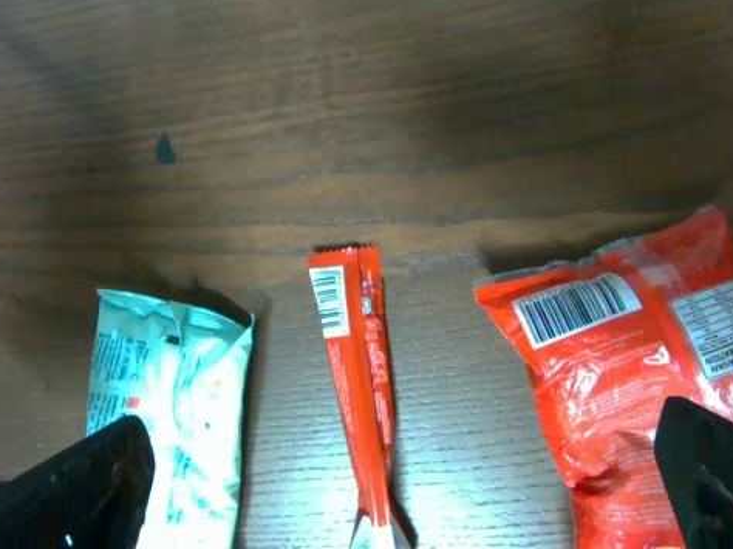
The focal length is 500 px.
Would pulling the pale green packet at column 170, row 348 to the right bring it closer to the centre of the photo?
(A) no
(B) yes
Answer: (B) yes
Would the pale green packet at column 170, row 348 be left of centre in a horizontally flipped copy of this image?
(A) no
(B) yes
Answer: (A) no
